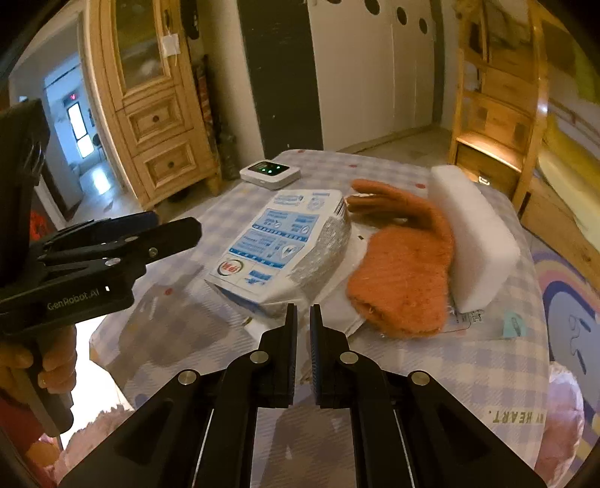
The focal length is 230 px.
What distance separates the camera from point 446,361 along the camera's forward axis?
5.18 inches

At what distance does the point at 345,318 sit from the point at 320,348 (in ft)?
0.23

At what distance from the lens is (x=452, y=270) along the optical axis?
0.15 metres

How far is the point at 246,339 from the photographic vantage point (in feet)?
0.54

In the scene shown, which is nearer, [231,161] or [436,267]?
[436,267]

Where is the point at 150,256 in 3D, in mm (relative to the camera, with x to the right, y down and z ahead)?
(-78, 0, 100)

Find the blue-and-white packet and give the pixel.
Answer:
[281,244]

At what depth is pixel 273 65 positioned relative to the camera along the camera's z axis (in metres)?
0.78

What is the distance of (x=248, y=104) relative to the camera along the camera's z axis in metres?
0.90

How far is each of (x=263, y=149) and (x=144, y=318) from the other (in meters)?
1.04

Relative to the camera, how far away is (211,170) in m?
1.09

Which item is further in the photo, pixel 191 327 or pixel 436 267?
pixel 191 327

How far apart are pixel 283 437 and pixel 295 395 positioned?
0.103ft

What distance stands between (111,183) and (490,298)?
8.877 ft

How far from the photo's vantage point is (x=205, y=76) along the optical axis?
3.197 ft

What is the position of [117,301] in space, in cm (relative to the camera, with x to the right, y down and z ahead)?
(-7.3, 1.8, 6.7)

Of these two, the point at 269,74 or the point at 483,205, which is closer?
the point at 483,205

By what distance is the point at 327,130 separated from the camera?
118.8cm
